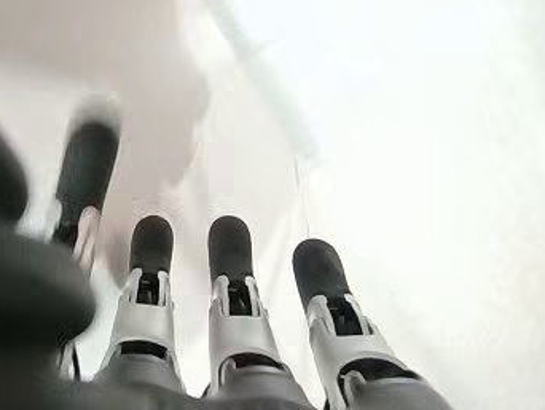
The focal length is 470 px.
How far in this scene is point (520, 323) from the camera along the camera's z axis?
0.670 metres

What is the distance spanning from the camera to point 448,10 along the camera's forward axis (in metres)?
0.539

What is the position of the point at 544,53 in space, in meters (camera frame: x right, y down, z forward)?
(0.261, -0.150, 0.565)

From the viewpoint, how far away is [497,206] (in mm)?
631

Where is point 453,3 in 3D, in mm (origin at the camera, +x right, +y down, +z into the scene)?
(169, -196, 535)

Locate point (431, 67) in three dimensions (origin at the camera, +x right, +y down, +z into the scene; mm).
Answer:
(159, -143, 568)

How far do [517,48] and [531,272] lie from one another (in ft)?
0.846

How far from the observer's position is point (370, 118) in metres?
0.590

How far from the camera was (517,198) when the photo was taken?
627mm

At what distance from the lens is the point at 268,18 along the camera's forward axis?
52.9 centimetres

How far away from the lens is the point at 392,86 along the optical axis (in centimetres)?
57.5

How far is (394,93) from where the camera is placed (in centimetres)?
57.9

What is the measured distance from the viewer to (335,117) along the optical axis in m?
0.583
